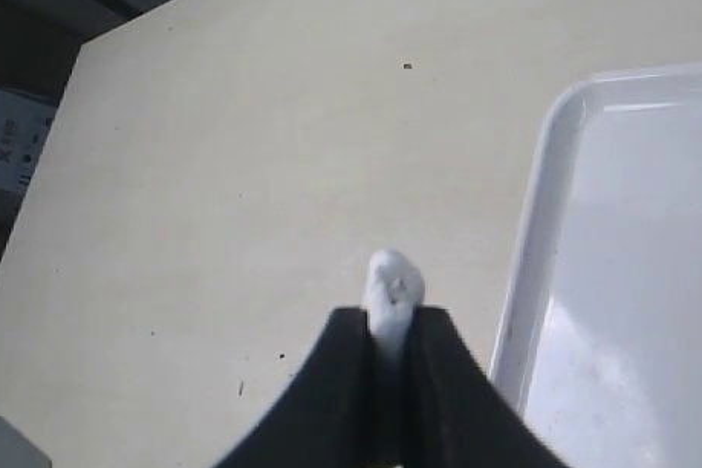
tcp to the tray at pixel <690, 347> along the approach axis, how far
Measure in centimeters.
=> 16.0 centimeters more.
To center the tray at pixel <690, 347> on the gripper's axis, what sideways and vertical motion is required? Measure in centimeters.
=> You'd move 12.4 centimeters right and 10.8 centimeters down.
